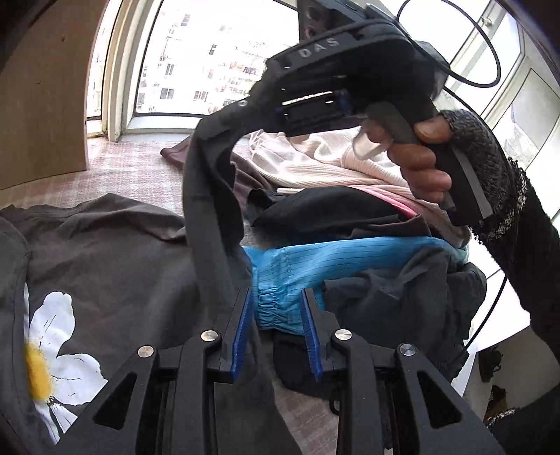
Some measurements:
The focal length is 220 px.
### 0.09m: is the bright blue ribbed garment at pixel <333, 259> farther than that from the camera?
Yes.

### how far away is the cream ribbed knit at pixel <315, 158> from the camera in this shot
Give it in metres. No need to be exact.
0.36m.

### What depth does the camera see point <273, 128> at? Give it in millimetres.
113mm.

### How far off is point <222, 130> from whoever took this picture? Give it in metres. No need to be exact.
0.11m.

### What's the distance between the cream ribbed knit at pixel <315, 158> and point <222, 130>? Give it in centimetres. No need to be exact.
28cm.

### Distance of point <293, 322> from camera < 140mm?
No.

